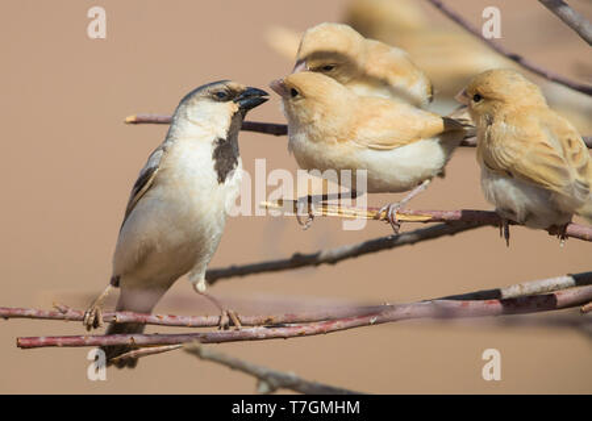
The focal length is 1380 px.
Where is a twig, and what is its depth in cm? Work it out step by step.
Pixel: (340, 251)
Edges: (205, 278), (484, 225)
Apparent size = sqrt((484 - 205)**2 + (278 - 225)**2) = 284 px
Actual size ~ 12.0 cm
Depth = focal length * actual size / apparent size = 1380 * 12.0 / 284 = 58.3 cm
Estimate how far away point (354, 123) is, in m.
0.534
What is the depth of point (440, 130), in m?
0.529
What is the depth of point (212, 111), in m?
0.504
